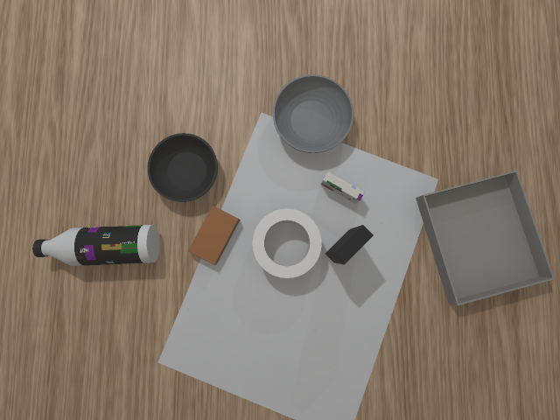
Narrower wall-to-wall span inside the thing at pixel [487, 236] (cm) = 16.4
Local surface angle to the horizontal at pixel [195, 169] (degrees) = 0
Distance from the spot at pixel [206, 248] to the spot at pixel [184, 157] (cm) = 17.2
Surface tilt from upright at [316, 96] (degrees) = 60
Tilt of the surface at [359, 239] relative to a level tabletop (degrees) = 0
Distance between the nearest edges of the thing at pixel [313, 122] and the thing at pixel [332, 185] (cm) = 3.6
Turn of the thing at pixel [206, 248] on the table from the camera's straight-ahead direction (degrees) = 28
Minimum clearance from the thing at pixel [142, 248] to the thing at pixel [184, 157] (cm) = 5.0
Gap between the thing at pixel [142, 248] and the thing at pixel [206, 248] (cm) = 5.6
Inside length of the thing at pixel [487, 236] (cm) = 18.6
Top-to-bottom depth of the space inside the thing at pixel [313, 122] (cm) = 3.6
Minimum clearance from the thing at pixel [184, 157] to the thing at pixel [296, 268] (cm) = 10.5
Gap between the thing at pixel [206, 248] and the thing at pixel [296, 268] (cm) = 3.6
